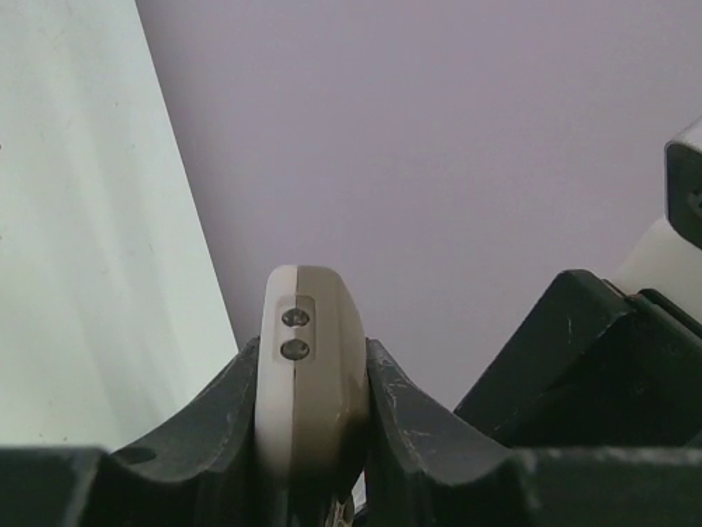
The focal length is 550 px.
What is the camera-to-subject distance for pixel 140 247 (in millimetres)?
569

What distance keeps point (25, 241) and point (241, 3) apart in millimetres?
519

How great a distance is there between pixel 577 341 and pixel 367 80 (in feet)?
2.190

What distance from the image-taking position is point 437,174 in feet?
2.543

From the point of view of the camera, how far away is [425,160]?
0.774m

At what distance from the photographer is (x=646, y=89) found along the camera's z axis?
0.728 m

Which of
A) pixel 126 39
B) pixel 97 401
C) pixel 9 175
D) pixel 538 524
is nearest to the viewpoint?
pixel 538 524

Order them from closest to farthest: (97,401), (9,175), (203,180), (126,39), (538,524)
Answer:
(538,524) → (9,175) → (97,401) → (126,39) → (203,180)

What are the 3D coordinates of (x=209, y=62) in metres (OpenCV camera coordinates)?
(-0.205, -0.291, 0.784)

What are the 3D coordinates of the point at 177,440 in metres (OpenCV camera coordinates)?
(-0.025, 0.026, 0.078)

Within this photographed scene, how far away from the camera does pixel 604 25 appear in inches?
28.45

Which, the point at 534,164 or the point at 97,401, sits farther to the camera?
the point at 534,164

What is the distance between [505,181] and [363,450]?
0.711 meters

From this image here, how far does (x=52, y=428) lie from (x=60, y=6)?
408mm

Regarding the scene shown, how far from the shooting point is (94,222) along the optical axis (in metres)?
0.493

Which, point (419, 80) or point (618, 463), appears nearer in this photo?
point (618, 463)

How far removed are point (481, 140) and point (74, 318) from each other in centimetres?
56.2

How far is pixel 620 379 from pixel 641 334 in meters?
0.015

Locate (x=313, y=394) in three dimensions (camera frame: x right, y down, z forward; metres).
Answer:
(-0.007, 0.022, 0.093)

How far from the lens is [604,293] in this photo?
0.532ft

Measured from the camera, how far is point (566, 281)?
0.548 ft

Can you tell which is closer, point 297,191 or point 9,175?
point 9,175

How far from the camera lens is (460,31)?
74.4 centimetres
